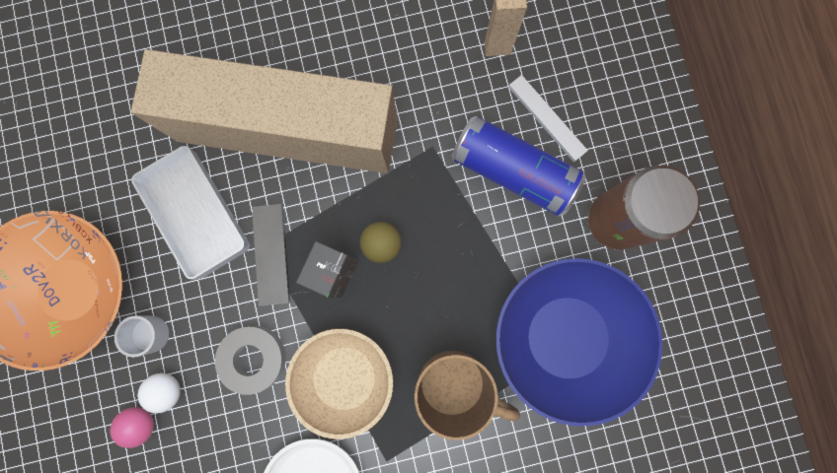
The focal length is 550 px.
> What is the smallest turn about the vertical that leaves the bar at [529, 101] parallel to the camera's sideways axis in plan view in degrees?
51
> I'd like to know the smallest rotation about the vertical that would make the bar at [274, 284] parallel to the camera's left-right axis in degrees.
84
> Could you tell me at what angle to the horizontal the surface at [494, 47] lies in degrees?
90
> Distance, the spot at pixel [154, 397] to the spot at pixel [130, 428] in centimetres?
3.8
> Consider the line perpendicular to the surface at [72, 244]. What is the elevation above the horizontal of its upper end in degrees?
53
